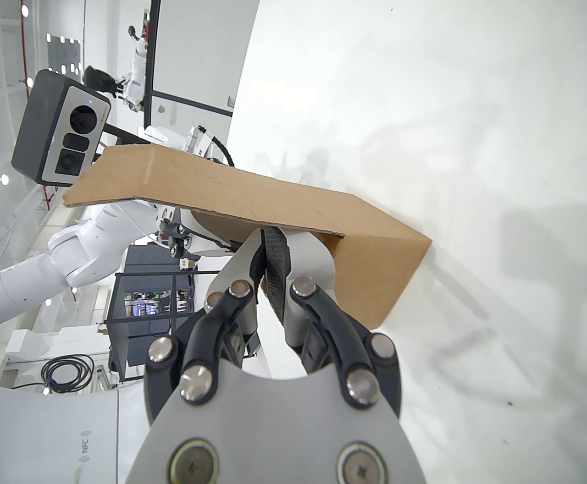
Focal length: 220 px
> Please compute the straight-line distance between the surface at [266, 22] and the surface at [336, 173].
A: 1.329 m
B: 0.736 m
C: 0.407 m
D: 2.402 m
C
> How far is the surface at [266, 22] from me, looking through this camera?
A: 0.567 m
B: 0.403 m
B
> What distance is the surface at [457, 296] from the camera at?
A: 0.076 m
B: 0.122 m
B
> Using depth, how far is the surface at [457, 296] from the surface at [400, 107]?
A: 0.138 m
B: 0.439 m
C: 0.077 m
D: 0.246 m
A
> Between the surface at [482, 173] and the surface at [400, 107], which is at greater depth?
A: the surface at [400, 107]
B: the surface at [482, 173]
A
